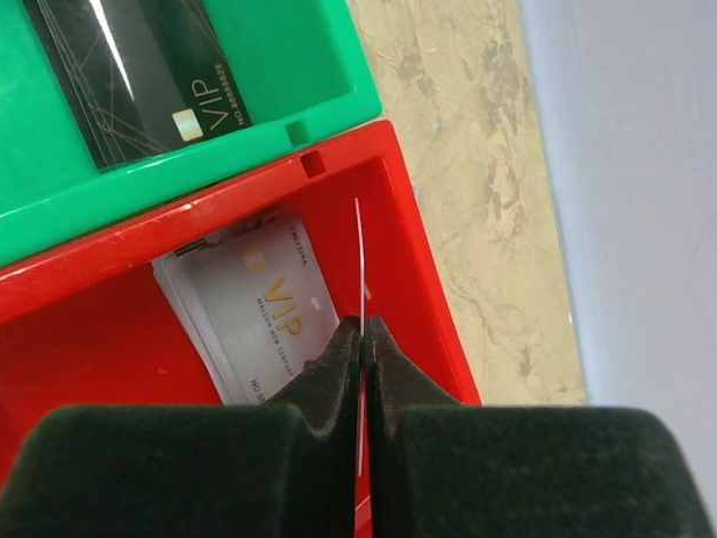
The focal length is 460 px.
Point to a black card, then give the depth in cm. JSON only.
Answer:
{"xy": [149, 61], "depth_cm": 17.2}

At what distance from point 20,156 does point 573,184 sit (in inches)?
13.90

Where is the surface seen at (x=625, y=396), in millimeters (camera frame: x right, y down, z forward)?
(234, 112, 390)

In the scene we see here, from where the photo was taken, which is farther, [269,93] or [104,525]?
[269,93]

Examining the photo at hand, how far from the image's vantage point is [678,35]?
0.28 meters

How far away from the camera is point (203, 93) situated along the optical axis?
18.3 cm

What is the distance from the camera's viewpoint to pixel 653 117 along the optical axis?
30.3 centimetres

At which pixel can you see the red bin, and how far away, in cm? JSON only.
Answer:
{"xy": [434, 293], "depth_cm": 16.8}

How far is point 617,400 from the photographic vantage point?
0.40 meters

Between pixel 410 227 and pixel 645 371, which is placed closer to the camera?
pixel 410 227

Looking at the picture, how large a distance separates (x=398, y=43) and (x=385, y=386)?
0.743 feet

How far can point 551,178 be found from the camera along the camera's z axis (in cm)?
35.4

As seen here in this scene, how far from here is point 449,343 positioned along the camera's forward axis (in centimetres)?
17.4

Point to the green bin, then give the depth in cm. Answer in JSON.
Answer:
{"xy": [335, 95], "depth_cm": 14.9}

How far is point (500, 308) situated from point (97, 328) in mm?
245

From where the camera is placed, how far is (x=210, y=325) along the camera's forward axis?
182 mm

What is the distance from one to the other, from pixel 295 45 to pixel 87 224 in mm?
94

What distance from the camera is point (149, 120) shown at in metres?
0.17

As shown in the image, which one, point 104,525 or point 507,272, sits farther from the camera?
point 507,272

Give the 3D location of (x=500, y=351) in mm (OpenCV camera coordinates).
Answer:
(99, 58, 317)

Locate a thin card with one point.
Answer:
(361, 264)
